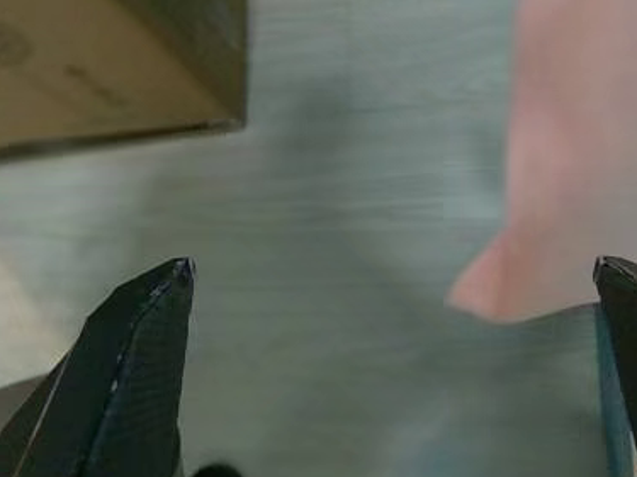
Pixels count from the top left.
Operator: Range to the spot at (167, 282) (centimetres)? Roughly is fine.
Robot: 10 cm.
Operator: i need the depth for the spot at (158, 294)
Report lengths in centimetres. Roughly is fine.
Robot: Maybe 10 cm.
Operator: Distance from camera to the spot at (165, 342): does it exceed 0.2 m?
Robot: No
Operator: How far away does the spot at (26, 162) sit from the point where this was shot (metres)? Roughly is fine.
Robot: It's about 0.86 m away.
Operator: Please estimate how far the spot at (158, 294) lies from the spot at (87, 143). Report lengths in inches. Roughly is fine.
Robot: It's about 31 in.
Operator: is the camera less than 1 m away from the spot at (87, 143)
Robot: Yes
